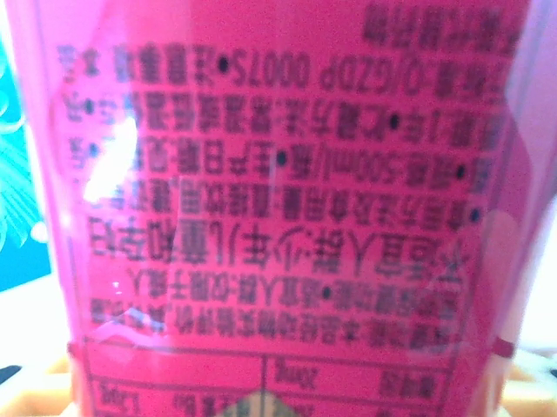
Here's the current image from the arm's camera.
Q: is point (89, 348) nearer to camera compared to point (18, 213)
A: Yes
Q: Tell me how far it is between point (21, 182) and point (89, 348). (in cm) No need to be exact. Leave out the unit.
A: 56
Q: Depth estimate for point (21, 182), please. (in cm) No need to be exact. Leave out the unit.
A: 50
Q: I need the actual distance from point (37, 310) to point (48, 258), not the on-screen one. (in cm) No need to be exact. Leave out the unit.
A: 14
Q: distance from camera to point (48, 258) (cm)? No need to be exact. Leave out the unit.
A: 60
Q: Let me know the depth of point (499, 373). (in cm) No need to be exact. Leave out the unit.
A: 6
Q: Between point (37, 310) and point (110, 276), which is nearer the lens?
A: point (110, 276)
